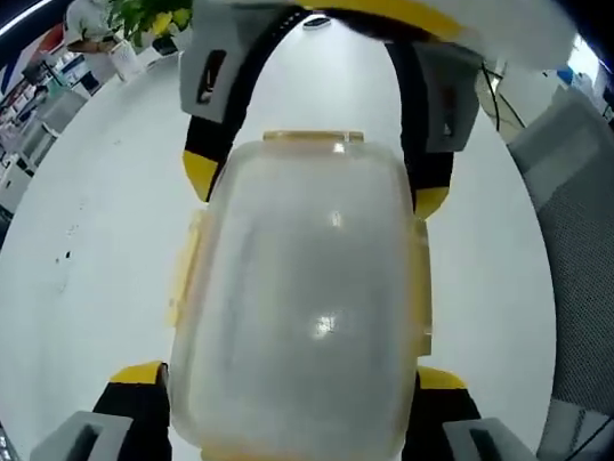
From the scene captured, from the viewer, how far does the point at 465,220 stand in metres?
0.189

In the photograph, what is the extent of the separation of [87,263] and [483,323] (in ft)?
1.353

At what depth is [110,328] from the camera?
163 mm

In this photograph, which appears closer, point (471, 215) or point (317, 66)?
point (471, 215)

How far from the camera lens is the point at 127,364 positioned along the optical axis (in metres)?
0.146

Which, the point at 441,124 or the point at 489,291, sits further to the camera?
the point at 489,291

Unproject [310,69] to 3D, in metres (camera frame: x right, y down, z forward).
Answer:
(0.011, -0.264, 0.330)

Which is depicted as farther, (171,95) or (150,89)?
(150,89)

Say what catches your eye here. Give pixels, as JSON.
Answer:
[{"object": "clear plastic food container", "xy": [306, 316]}, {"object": "green plant", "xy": [152, 2]}, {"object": "white table", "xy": [78, 282]}]

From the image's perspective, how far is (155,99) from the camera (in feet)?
1.169

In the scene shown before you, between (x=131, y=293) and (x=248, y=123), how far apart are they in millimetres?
227

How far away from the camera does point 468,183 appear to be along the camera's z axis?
0.209 metres

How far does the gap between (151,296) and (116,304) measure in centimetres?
4.9

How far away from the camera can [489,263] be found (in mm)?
169

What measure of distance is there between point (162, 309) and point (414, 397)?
19.3 cm

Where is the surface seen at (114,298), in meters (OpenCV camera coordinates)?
(-0.190, 0.062, 0.177)

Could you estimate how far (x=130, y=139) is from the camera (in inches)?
11.79

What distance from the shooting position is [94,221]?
0.745ft
